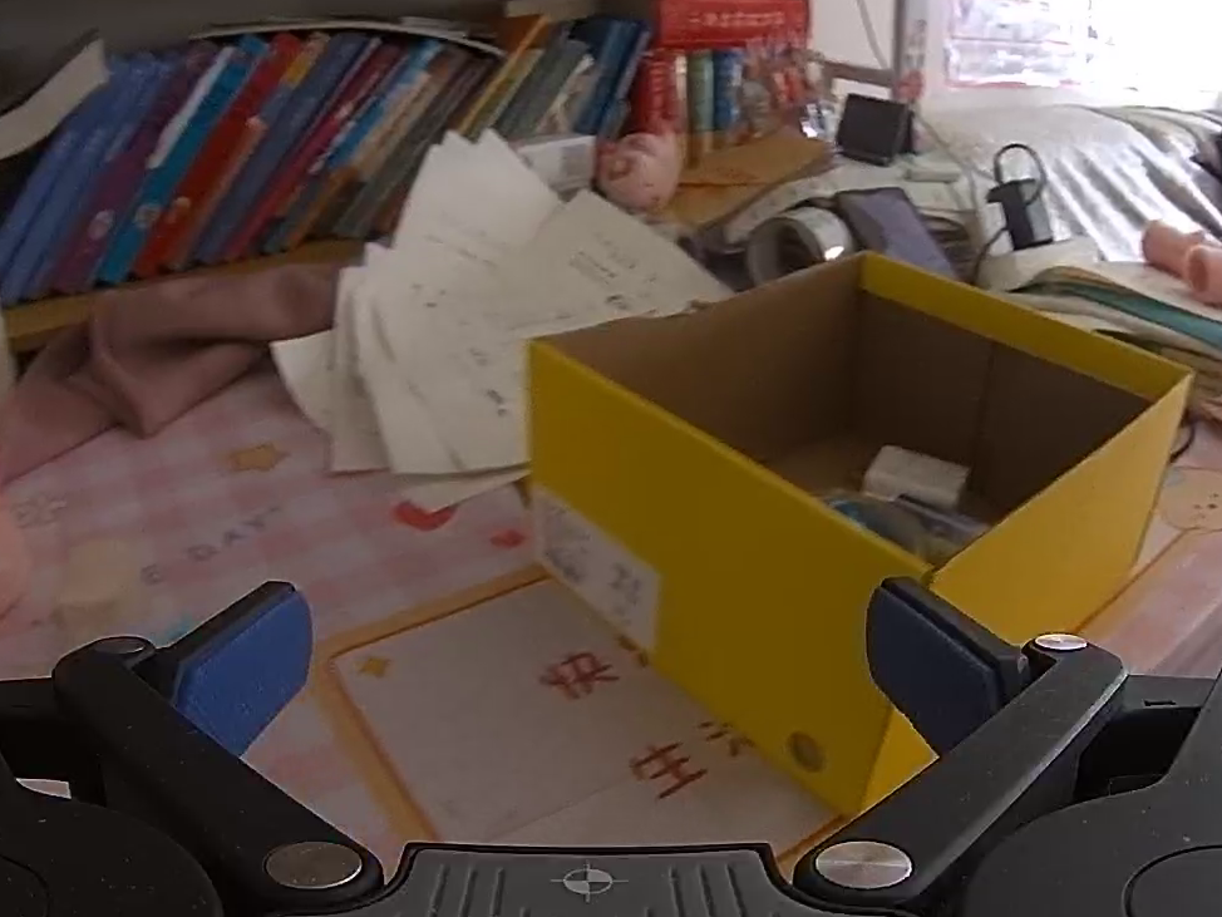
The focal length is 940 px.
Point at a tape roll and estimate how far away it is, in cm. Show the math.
Location: (822, 227)
Endpoints: (746, 256), (845, 224)
Size in pixels = sqrt((845 - 746)^2 + (256 - 224)^2) = 104 px
Actual size: about 8.9 cm
Depth = focal length * actual size / size in pixels = 940 * 8.9 / 104 = 80.4 cm
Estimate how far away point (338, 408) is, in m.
0.59
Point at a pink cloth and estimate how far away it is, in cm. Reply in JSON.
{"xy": [152, 351], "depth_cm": 60.6}
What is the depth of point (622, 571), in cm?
39.0
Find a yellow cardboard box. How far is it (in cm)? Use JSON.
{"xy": [689, 442], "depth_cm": 33.2}
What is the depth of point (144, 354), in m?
0.60
